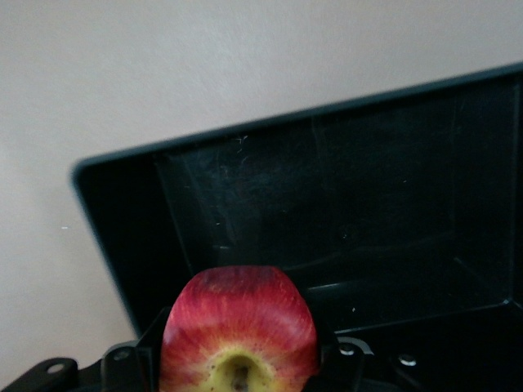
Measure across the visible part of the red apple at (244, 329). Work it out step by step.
Actual span ≈ 6.3 cm
Edges: (164, 329), (315, 329)
Span in pixels = 315 − 164 = 151 px
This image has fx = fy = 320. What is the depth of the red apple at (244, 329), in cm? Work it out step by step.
Distance = focal length × actual span ÷ span in pixels = 320 × 6.3 ÷ 151 = 13.4 cm
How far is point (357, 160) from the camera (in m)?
0.270
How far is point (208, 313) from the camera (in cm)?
13.0
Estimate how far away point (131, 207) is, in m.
0.224
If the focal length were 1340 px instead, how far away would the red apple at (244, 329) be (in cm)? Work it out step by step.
Distance = focal length × actual span ÷ span in pixels = 1340 × 6.3 ÷ 151 = 55.9 cm
